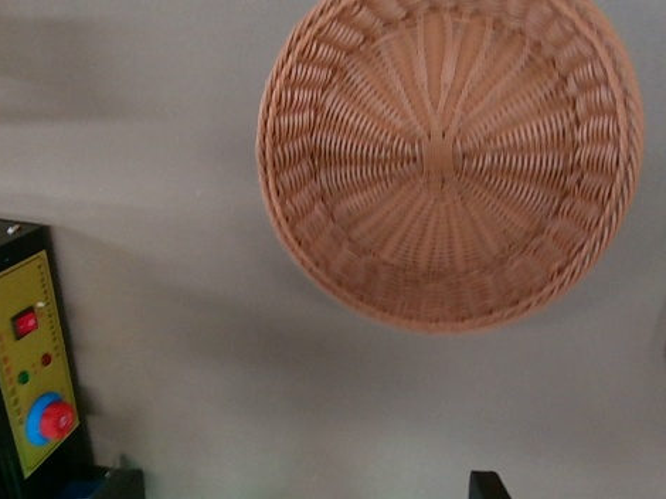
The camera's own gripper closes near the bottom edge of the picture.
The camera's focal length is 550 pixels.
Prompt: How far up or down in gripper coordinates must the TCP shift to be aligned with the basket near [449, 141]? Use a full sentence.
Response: For the arm to point straight at the basket near [449, 141], its up/down shift in the tool frame is 14 cm up.

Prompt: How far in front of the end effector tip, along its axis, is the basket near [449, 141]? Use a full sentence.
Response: The forward distance from the fingertips along the gripper's pointing direction to the basket near [449, 141] is 32 cm.

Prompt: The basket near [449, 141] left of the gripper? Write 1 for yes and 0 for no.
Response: 0

